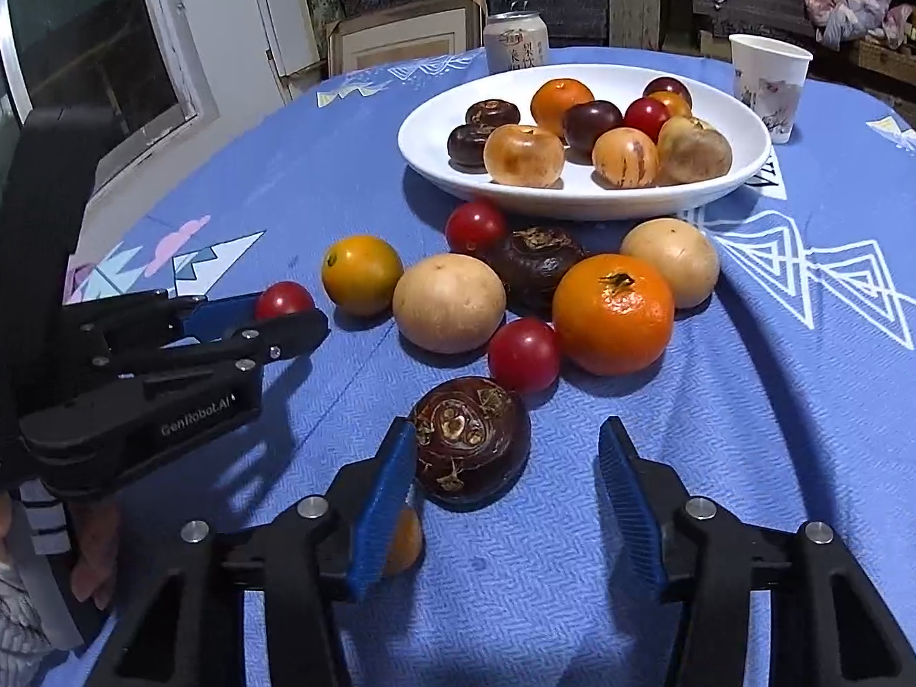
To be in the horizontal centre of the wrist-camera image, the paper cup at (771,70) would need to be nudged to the left.
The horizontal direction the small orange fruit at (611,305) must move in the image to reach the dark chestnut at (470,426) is left.
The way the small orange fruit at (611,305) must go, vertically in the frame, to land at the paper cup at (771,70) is up.
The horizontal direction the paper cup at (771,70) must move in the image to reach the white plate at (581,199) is left.
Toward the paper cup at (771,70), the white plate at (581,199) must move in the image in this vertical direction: up.
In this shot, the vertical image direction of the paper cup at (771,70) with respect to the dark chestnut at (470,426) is up.
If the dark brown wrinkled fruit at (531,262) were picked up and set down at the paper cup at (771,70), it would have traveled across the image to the right.
